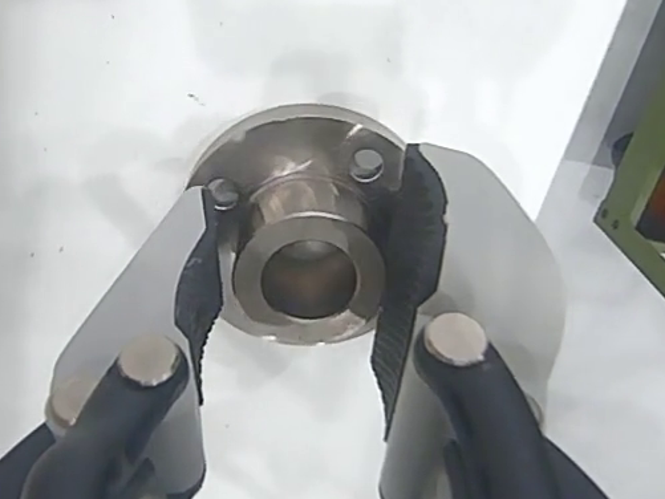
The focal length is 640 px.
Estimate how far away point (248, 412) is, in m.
0.164
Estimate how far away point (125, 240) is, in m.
0.143
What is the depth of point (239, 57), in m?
0.124
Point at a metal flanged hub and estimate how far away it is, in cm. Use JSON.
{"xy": [304, 186], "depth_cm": 12.1}
